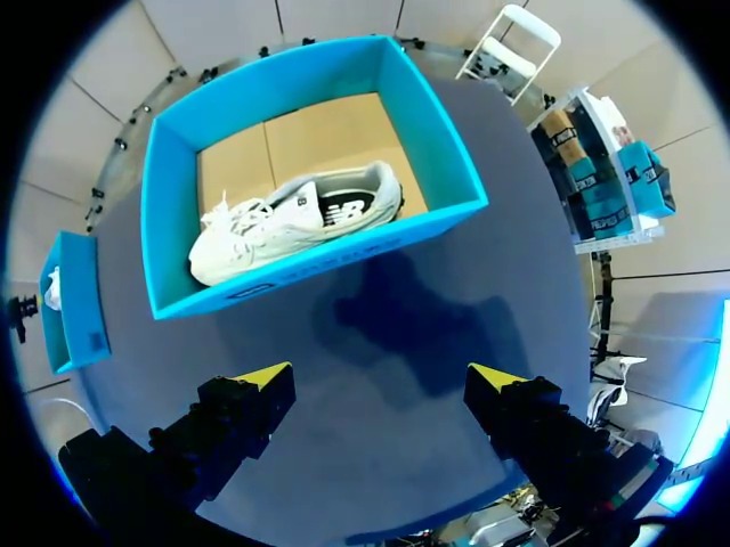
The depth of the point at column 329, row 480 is 0.316 m.
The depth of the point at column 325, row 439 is 0.320 m.
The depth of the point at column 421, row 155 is 0.298 m.
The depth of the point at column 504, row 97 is 0.389 m.
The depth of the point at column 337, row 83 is 0.294 m.
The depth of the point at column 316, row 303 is 0.327 m.
